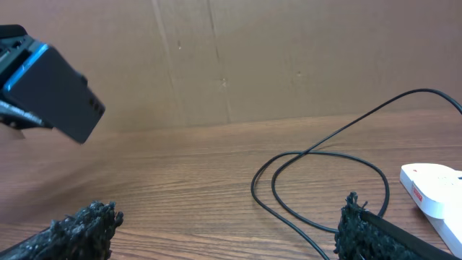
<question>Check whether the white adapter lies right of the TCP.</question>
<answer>Yes</answer>
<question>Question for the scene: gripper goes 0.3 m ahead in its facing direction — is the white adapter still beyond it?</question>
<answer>No</answer>
